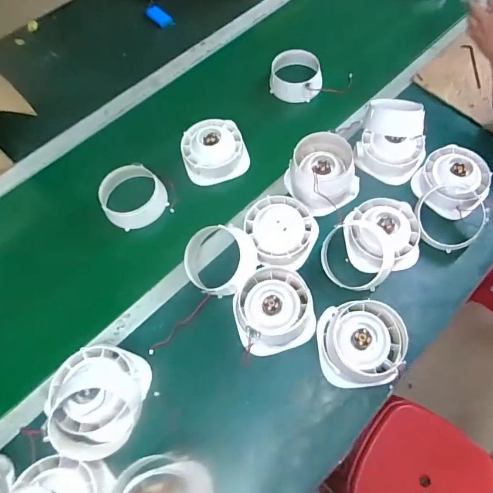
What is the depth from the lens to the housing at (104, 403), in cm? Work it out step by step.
Edge pixels: (97, 344), (97, 460)
Physical size across the line of sight ~ 18.4 cm
Size in the image = 460 - 344 = 116 px
Focal length ~ 400 px
Depth = focal length * physical size / size in the image = 400 * 18.4 / 116 = 63.4 cm
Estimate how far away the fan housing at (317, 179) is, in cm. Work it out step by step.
Edge pixels: (321, 131), (321, 216)
Physical size across the line of sight ~ 17.1 cm
Size in the image = 216 - 131 = 85 px
Depth = focal length * physical size / size in the image = 400 * 17.1 / 85 = 80.5 cm
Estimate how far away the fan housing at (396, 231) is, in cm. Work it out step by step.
Edge pixels: (376, 198), (376, 273)
Physical size across the line of sight ~ 14.2 cm
Size in the image = 273 - 198 = 75 px
Depth = focal length * physical size / size in the image = 400 * 14.2 / 75 = 75.7 cm
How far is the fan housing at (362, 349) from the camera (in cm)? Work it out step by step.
Edge pixels: (316, 340), (408, 340)
Physical size across the line of sight ~ 15.4 cm
Size in the image = 408 - 316 = 92 px
Depth = focal length * physical size / size in the image = 400 * 15.4 / 92 = 67.0 cm
